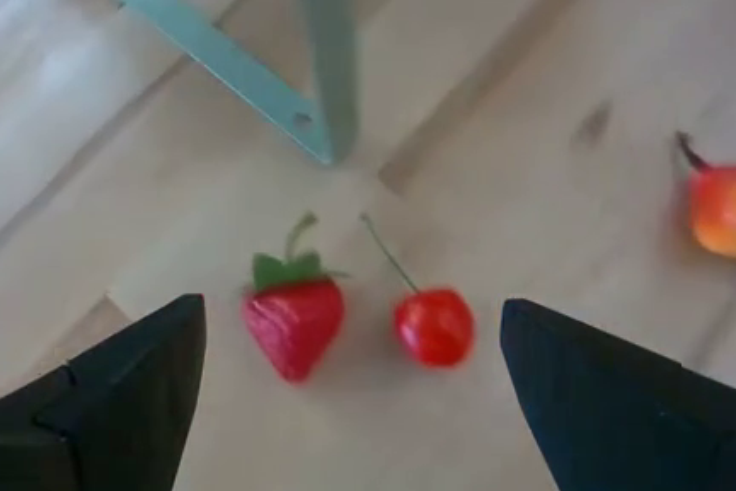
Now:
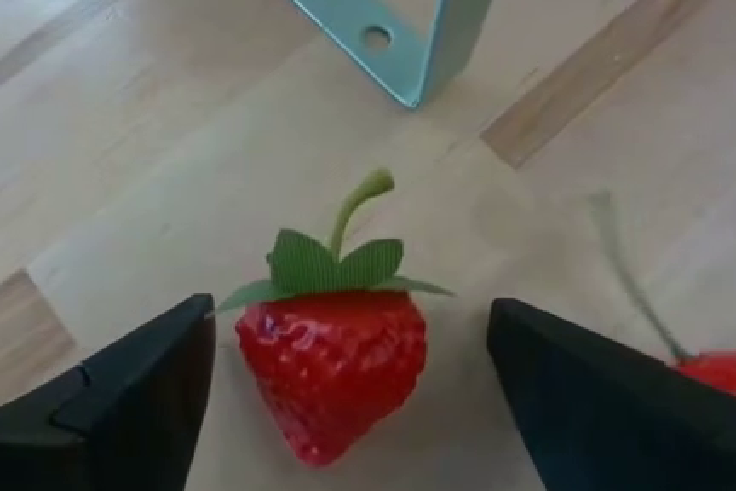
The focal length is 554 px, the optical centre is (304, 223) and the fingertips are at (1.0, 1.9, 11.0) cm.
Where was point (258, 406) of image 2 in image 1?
[258, 354]
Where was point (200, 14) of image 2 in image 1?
[191, 118]
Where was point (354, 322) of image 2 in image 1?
[300, 298]
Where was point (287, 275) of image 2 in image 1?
[261, 278]
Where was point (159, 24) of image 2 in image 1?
[166, 129]
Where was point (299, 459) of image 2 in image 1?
[284, 380]
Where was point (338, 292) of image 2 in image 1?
[290, 283]
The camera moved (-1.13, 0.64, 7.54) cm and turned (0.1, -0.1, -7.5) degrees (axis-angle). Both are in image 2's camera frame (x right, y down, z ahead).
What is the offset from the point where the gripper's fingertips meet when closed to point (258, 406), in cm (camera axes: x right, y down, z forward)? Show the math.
Same point in image 1: (258, 354)
Lens distortion: small
Corrected for the turn = (258, 354) rotated by (-0.1, 0.1, 7.5) degrees = (242, 348)
Parallax in y = 348 - 406 = -58 px
Pixels from centre = 348 - 223 = 125 px
Depth = (focal length * move down - pixels from centre * move ahead) / parallax = (554 * 0.64 - 125 * 7.54) / (-58) = (354.56 - 942.5) / (-58) = -587.94 / (-58) = 10.1 cm
Right of the camera = (x - centre x) * depth / focal length = (258 - 304) * 10.1 / 554 = -0.8 cm
Down from the camera = (y - centre y) * depth / focal length = (406 - 223) * 10.1 / 554 = 3.3 cm
Offset = (right, down, depth) - fingertips = (-0.8, 3.3, 10.1) - (1.0, 1.9, 11.0) = (-1.8, 1.4, -0.9) cm
Would the fingertips close on that exact spot? maybe
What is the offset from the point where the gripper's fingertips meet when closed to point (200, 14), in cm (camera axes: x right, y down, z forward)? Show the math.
Same point in image 1: (191, 118)
Lens distortion: small
Corrected for the turn = (191, 118) rotated by (-0.1, 0.1, 7.5) degrees = (207, 105)
Parallax in y = 105 - 14 = 91 px
Pixels from centre = 105 - 223 = -118 px
Depth = (focal length * move down - pixels from centre * move ahead) / parallax = (554 * 0.64 - (-118) * 7.54) / 91 = (354.56 - (-889.72)) / 91 = 1244.28 / 91 = 13.7 cm
Right of the camera = (x - centre x) * depth / focal length = (200 - 304) * 13.7 / 554 = -2.6 cm
Down from the camera = (y - centre y) * depth / focal length = (14 - 223) * 13.7 / 554 = -5.2 cm
Offset = (right, down, depth) - fingertips = (-2.6, -5.2, 13.7) - (1.0, 1.9, 11.0) = (-3.6, -7.1, 2.7) cm
Would the fingertips close on that exact spot? no
